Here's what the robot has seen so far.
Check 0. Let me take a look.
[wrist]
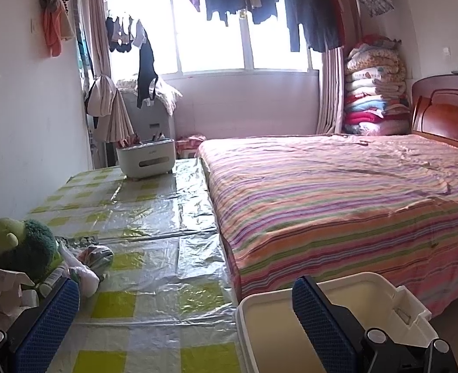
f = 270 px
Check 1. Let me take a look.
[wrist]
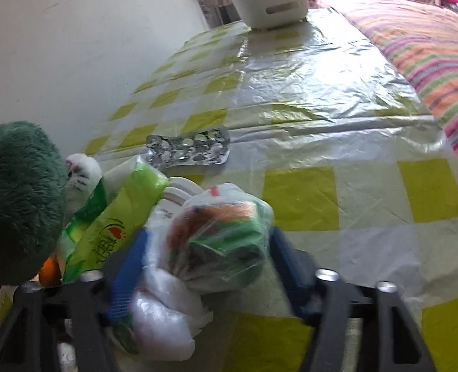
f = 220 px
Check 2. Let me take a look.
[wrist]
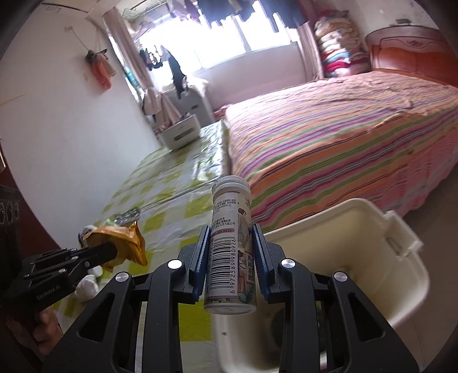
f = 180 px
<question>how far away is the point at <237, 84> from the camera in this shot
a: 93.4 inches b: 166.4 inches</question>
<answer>a: 93.4 inches</answer>
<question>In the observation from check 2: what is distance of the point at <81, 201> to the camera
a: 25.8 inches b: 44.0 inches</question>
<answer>a: 25.8 inches</answer>
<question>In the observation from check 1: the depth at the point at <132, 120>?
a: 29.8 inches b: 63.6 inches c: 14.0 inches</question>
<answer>c: 14.0 inches</answer>
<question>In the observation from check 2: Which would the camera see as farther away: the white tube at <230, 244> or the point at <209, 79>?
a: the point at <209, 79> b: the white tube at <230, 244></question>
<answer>a: the point at <209, 79></answer>
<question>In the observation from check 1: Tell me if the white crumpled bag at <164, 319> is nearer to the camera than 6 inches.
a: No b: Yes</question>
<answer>b: Yes</answer>
